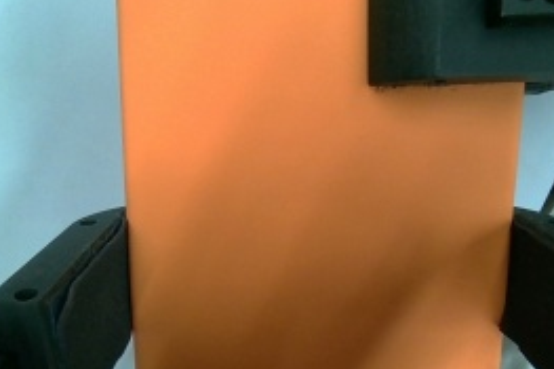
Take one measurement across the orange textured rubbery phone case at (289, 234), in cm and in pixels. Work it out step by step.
True size: about 7.2 cm
Edges: (131, 234), (508, 234)
Apparent size = 508 - 131 = 377 px
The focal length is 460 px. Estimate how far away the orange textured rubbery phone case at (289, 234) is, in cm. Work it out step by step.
Distance = focal length * true size / apparent size = 460 * 7.2 / 377 = 8.8 cm
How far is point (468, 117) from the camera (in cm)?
8.2
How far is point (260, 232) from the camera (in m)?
0.085
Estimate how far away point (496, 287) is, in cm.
8.9
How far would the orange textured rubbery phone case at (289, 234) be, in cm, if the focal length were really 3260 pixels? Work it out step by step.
Distance = focal length * true size / apparent size = 3260 * 7.2 / 377 = 62.3 cm
